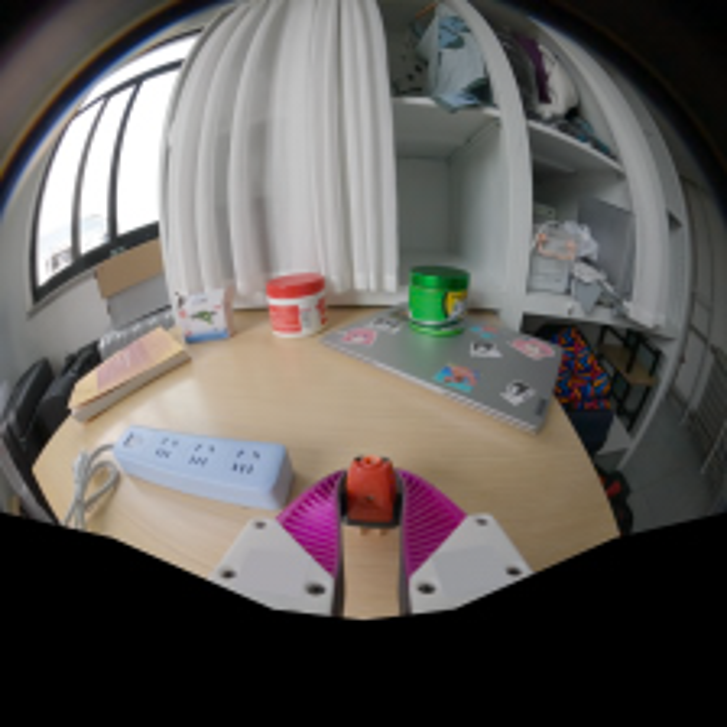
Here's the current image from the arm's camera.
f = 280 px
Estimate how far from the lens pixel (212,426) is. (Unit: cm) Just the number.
26.8
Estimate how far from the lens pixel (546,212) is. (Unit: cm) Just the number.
76.2
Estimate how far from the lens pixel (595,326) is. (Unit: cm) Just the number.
109.6
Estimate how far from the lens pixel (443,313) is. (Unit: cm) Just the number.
38.0
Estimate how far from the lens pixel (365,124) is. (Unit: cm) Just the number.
34.5
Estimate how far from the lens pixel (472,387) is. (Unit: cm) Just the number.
28.9
